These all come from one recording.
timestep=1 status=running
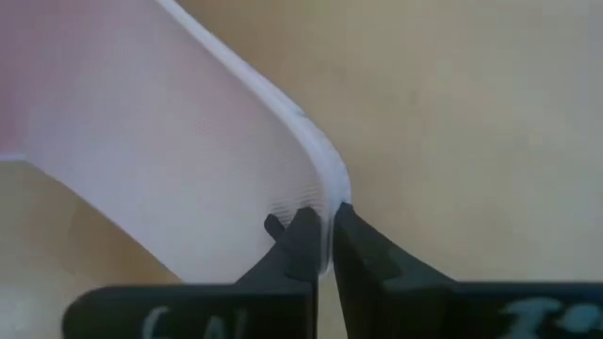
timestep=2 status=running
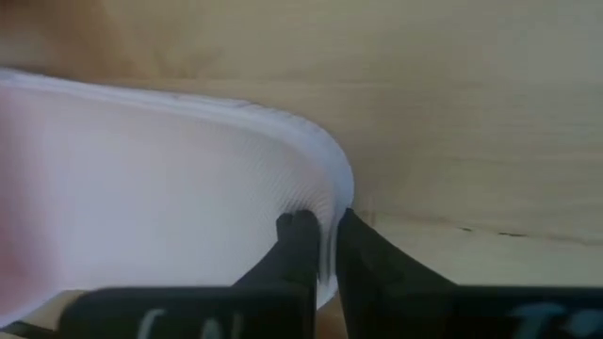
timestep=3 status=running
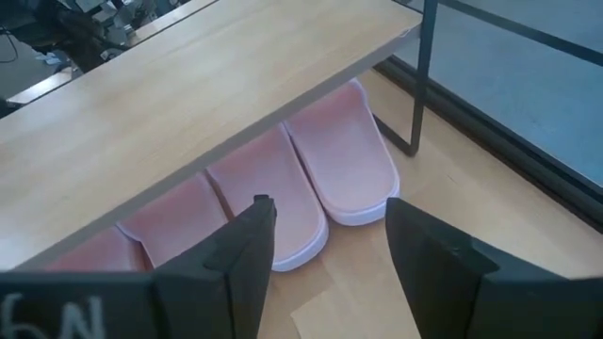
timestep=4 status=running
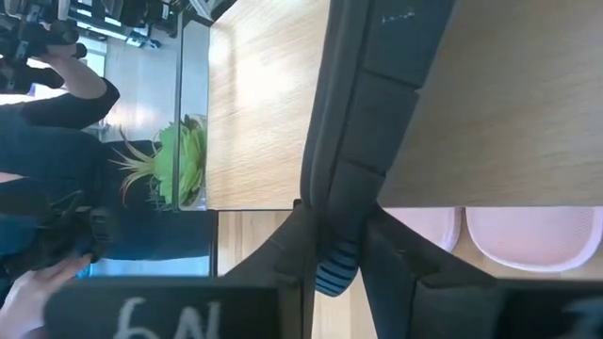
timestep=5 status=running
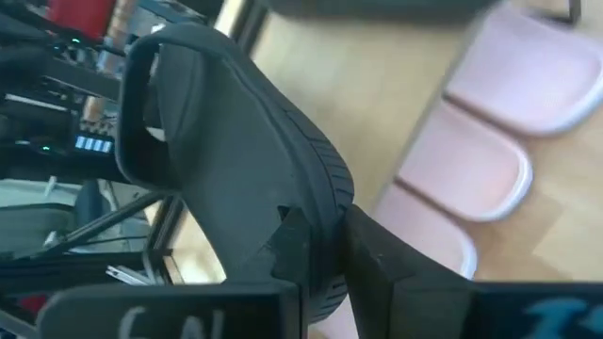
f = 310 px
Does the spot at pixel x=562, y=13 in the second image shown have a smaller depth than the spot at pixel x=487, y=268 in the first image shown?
Yes
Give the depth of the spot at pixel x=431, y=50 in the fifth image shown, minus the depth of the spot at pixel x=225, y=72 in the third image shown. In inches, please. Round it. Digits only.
-2
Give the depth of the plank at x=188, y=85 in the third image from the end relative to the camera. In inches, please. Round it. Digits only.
10
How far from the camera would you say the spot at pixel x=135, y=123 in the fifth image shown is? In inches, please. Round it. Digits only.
7
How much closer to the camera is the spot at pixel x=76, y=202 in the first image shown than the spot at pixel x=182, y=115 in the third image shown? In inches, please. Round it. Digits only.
3
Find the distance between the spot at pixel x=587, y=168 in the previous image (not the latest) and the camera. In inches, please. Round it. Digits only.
4
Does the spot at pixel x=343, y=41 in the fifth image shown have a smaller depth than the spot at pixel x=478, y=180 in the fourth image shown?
No
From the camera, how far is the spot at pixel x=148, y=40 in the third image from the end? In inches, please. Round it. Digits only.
12
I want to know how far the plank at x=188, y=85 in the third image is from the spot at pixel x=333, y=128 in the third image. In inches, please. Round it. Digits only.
6
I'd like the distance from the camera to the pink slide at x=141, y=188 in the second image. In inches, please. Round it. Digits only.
6
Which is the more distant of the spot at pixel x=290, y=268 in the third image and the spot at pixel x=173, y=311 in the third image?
spot at pixel x=290, y=268 in the third image
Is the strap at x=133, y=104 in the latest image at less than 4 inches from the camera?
No
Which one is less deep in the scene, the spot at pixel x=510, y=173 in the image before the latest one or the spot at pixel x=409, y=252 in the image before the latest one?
spot at pixel x=409, y=252 in the image before the latest one
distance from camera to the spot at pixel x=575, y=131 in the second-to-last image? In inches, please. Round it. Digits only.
4
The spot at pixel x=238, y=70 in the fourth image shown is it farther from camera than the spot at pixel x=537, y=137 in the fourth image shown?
Yes
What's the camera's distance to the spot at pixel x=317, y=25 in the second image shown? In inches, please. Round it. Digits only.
4
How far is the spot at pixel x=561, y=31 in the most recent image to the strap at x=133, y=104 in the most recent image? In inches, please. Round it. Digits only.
12
